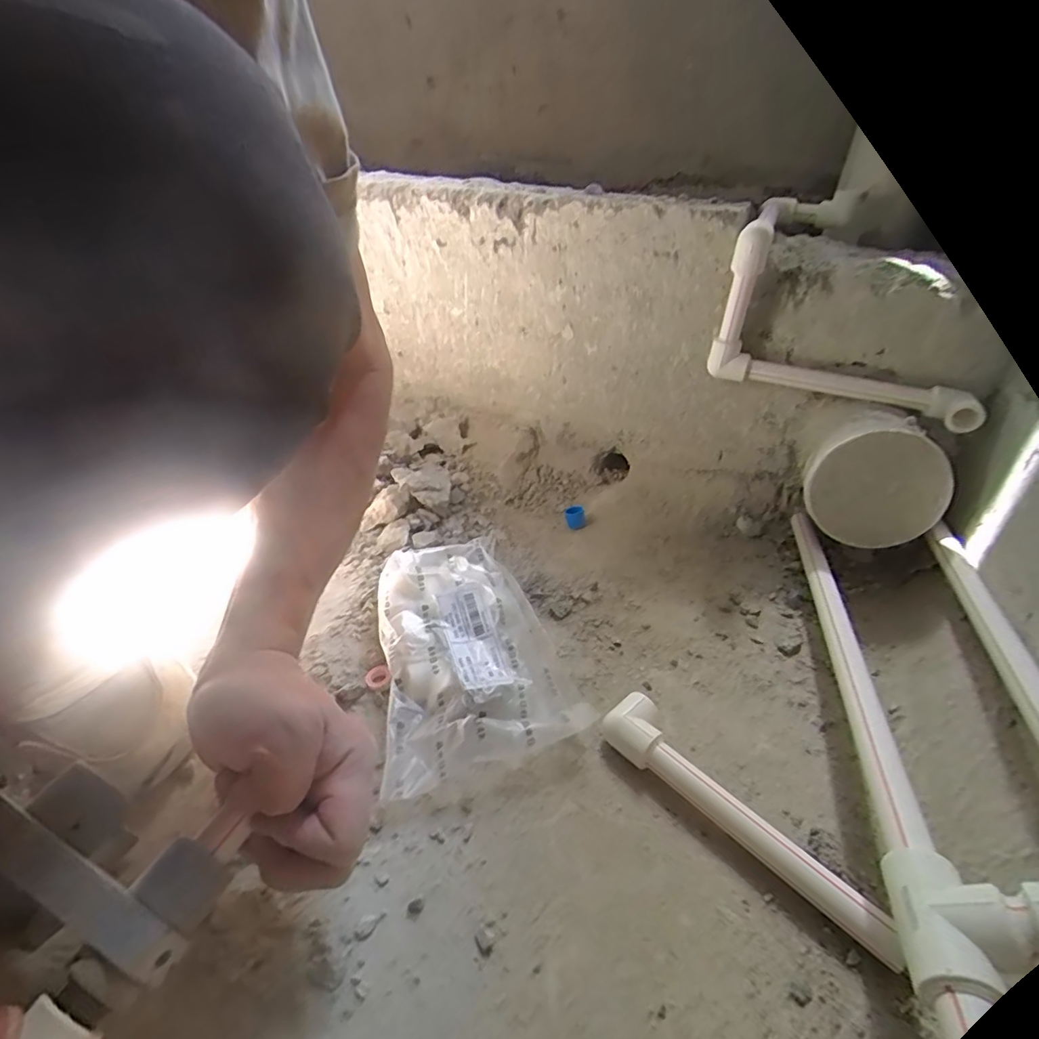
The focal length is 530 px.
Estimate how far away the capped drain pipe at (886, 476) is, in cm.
52.0
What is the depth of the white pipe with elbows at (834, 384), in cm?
50.7
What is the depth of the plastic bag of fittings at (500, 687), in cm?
44.4
